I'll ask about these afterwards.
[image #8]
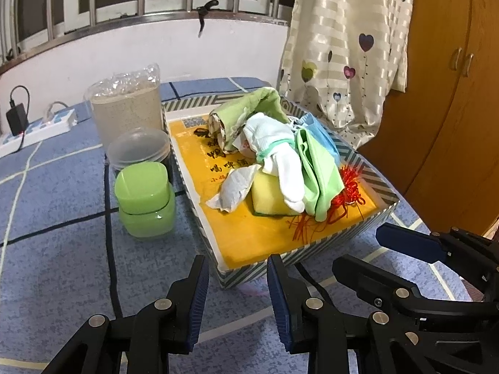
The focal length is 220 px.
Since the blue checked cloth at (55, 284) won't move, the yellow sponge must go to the left in the image to meet it.
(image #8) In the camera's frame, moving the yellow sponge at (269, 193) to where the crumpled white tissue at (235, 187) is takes 1.3 inches to the left, 0.2 inches up and 0.1 inches forward.
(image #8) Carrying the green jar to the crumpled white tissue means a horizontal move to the right in the frame.
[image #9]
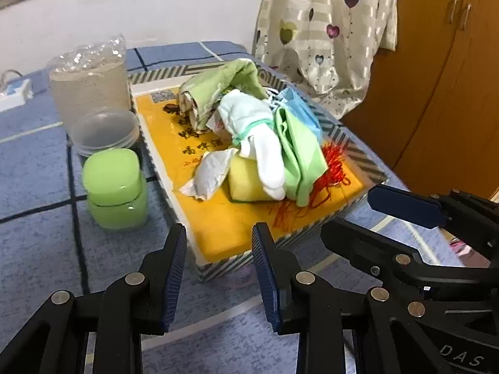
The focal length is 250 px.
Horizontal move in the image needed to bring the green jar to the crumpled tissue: right.
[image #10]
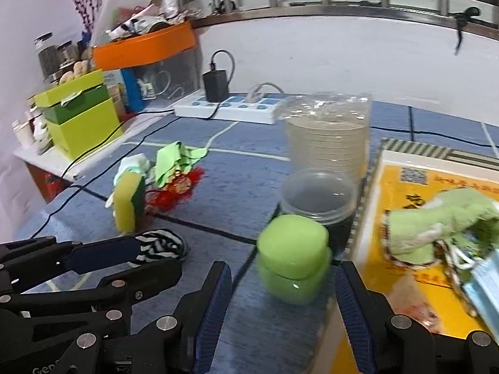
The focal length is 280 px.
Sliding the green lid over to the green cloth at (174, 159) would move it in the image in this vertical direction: up.
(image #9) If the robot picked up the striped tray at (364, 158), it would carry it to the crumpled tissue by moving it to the left in the frame.
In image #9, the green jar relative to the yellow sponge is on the left.
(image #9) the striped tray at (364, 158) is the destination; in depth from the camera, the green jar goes farther
